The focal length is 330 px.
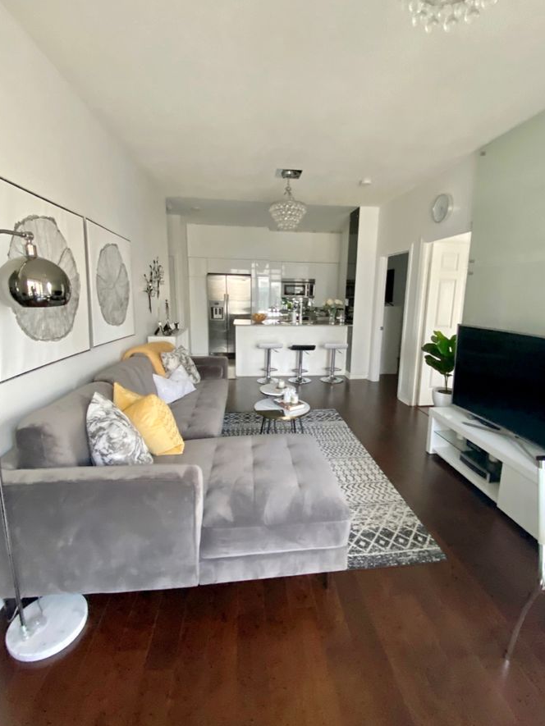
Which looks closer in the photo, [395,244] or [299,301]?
[395,244]

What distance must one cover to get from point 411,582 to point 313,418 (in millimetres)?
2033

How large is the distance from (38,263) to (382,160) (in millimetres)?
3007

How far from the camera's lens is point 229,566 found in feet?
4.81

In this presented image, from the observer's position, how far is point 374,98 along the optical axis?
2.02m

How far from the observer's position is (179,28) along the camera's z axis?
1.56m

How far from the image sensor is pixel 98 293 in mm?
2519

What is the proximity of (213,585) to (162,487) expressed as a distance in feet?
2.22

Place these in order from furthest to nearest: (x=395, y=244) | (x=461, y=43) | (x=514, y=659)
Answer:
(x=395, y=244) > (x=461, y=43) > (x=514, y=659)

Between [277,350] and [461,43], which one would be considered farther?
[277,350]

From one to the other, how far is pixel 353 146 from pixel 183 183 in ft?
7.04

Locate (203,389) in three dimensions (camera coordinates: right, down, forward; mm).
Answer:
(-654, 239, 3174)

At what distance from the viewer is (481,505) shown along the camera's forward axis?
7.09ft

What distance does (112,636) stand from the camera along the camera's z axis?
140 cm

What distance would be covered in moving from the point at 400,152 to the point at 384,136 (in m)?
0.37

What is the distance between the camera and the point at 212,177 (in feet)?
12.0

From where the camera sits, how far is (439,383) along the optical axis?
4.05 m

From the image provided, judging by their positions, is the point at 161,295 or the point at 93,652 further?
the point at 161,295

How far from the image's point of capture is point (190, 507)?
52.2 inches

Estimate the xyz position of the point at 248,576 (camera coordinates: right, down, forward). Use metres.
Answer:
(-0.10, 0.92, 1.48)

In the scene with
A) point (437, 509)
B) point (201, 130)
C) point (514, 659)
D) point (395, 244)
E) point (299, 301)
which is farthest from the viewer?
point (299, 301)

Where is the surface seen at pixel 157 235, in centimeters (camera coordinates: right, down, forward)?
(-145, -162, 413)

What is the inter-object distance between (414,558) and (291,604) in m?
0.70
